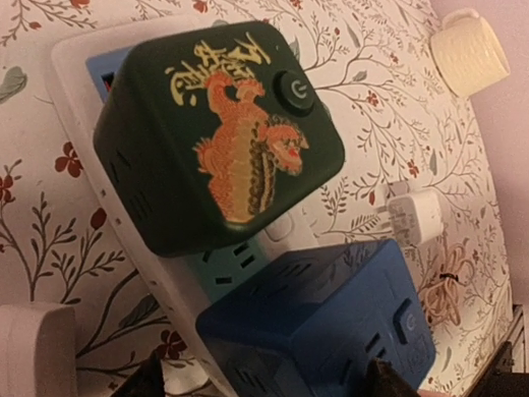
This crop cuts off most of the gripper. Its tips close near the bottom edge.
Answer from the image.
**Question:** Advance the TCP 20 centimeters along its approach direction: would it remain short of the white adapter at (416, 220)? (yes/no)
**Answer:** no

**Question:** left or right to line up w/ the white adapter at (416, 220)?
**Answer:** right

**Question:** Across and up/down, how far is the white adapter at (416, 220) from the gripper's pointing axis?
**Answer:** 11.3 centimeters to the right, then 2.7 centimeters down

